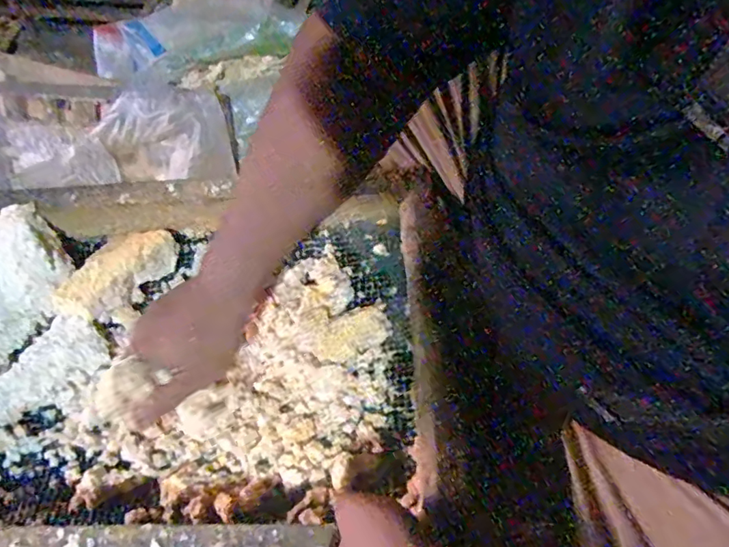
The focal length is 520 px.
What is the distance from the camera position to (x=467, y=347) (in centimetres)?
47.6

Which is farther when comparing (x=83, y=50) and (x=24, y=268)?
(x=83, y=50)

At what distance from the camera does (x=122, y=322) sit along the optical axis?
554mm

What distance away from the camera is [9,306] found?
0.536 meters

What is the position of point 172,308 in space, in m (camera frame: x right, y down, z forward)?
(-0.214, 0.038, 0.566)

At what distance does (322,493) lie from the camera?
45.9cm

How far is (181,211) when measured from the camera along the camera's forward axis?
22.38 inches

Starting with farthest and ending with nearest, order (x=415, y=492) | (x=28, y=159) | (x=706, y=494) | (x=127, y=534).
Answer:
(x=28, y=159)
(x=415, y=492)
(x=127, y=534)
(x=706, y=494)

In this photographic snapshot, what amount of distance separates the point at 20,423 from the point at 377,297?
1.263 ft

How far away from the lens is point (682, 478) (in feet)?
1.115

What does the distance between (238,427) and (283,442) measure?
5.0cm

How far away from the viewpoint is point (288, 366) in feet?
1.695

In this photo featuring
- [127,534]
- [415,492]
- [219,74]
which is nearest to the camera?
[127,534]

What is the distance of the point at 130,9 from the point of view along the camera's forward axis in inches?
46.78

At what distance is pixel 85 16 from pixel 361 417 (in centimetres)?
126.2

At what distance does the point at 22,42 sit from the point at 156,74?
2.400 ft

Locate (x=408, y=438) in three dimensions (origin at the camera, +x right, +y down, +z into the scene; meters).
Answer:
(0.039, 0.149, 0.479)

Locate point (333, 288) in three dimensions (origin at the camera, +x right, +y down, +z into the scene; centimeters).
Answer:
(-3.3, 1.5, 52.9)

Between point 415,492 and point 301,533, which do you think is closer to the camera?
point 301,533

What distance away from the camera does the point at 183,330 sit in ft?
1.898

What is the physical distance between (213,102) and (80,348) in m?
0.386

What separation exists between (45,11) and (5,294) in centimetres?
101.8

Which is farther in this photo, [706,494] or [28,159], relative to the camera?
[28,159]
